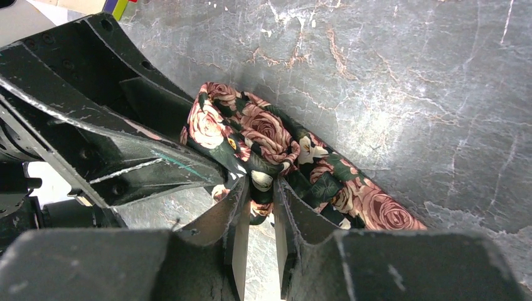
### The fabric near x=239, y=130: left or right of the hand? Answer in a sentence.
Horizontally, the fabric is offset from the gripper to the left.

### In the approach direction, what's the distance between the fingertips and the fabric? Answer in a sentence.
Only counting the approach direction, the fabric is forward of the fingertip plane by 17 mm.

